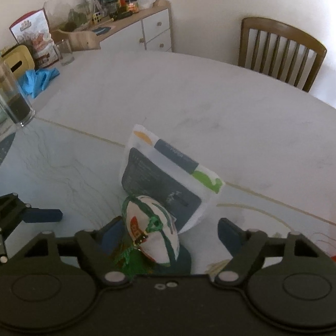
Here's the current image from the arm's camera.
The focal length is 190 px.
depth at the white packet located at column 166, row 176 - 18.3cm
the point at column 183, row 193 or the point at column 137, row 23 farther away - the point at column 137, row 23
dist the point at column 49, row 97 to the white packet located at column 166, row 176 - 40.7cm
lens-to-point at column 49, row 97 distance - 39.3cm
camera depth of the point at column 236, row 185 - 23.2cm
